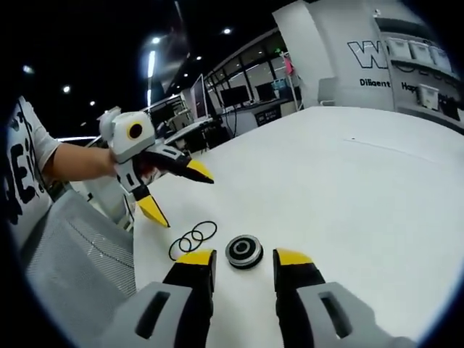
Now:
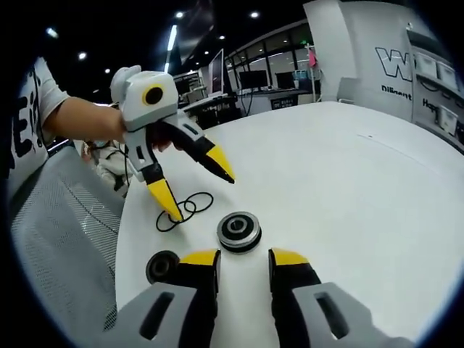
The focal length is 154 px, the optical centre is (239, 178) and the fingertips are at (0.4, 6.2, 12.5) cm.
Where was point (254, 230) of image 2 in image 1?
[256, 249]
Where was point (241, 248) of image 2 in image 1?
[246, 266]
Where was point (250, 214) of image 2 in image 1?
[252, 236]
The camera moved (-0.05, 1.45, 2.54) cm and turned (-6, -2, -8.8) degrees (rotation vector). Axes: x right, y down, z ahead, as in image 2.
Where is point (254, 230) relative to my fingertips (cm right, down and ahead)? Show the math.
In image 1: (256, 249)
Lens distortion: small
Without the rotation = (256, 249) rotated by (6, 2, 8.8) degrees = (251, 233)
Shift in x = 251 − 254 = -3 px, too small to triangulate
Depth ≈ 13.3 cm
Right of the camera ≈ 1.3 cm
Down from the camera ≈ 4.8 cm
Offset = (right, down, depth) − fingertips = (1.3, 4.8, 13.3) − (0.4, 6.2, 12.5) = (0.9, -1.4, 0.8) cm
Would closing now pinch that exact spot? maybe
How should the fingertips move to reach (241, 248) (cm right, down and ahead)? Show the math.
In image 1: (246, 266)
Lens distortion: too large to triangulate
Depth ≈ 12.9 cm
Right of the camera ≈ 0.2 cm
Down from the camera ≈ 6.4 cm
Offset = (right, down, depth) − fingertips = (0.2, 6.4, 12.9) − (0.4, 6.2, 12.5) = (-0.2, 0.2, 0.4) cm
Would closing now pinch that exact spot? yes
